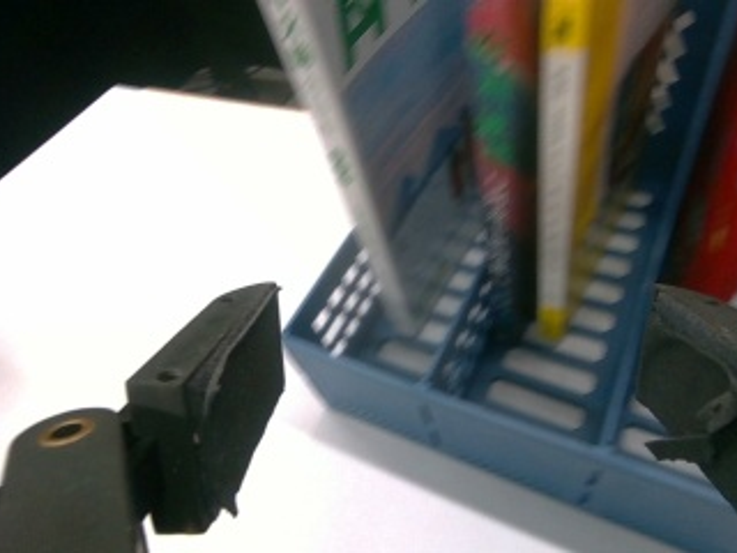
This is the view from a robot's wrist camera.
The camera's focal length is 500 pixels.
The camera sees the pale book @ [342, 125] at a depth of 0.215 m.
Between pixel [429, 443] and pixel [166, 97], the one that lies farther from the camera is pixel [166, 97].
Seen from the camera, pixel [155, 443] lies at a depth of 0.068 m.
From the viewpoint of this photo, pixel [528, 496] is 0.273 m away.
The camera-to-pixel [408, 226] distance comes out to 0.292 m.
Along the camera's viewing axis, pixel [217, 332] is 0.079 m out.
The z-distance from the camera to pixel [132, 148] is 0.578 m.
